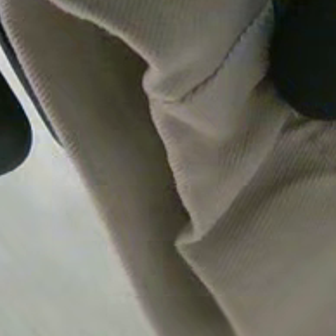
Question: Where along the depth axis is the surface at [33, 305], counting from the camera? Report lengths in centimetres.
Answer: 60.9 centimetres.

Question: Where along the depth axis is the surface at [47, 304], counting from the camera? Report lengths in centimetres.
Answer: 60.9 centimetres.

Question: Where along the depth axis is the surface at [122, 299], counting from the camera? Report lengths in centimetres.
Answer: 60.5 centimetres.

Question: Where along the depth axis is the surface at [94, 236], counting from the camera? Report lengths in centimetres.
Answer: 63.5 centimetres.

Question: Where along the depth axis is the surface at [23, 330], counting from the camera? Report lengths in centimetres.
Answer: 60.1 centimetres.

